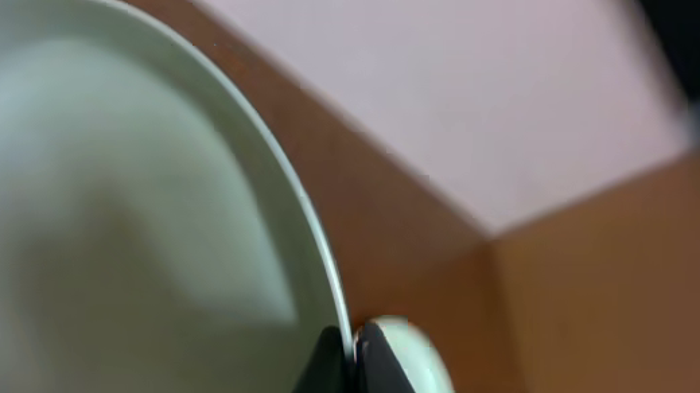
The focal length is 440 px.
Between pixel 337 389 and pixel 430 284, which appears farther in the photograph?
pixel 430 284

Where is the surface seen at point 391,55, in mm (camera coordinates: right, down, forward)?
(56, -191, 597)

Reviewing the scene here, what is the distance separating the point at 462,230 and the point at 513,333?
199mm

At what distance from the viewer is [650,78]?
0.647m

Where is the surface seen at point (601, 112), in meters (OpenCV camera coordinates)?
(0.395, -0.132, 0.693)

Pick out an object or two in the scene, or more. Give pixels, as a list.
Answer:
- plate (101,216)

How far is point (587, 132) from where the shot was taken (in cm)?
72.5

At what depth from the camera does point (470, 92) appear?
652 millimetres

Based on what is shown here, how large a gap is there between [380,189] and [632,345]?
44.8 cm

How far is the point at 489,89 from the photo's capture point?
0.649 metres

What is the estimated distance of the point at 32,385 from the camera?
12.4 cm

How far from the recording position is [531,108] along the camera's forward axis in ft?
2.231

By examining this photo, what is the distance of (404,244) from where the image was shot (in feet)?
2.067

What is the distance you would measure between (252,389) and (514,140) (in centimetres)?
70.8

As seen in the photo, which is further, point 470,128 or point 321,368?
point 470,128

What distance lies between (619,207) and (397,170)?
40.5 centimetres

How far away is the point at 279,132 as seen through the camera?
52.8 cm

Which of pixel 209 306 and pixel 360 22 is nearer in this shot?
pixel 209 306
